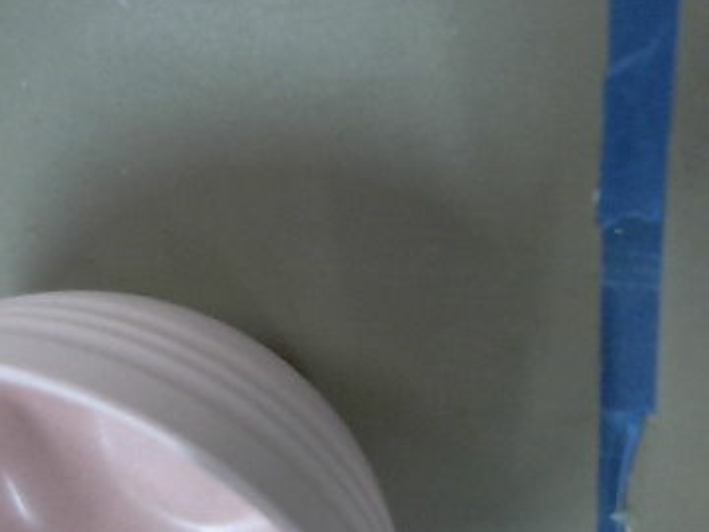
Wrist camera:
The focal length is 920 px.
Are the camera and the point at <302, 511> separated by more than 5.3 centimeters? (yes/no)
Yes.
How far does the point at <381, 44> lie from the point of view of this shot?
The depth is 14.6 centimeters.
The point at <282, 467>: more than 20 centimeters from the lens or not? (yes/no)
No.
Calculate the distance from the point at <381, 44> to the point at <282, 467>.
The distance is about 6.8 centimeters.
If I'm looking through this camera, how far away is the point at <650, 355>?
It's 16.1 centimeters away.
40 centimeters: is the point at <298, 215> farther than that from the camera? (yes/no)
No.
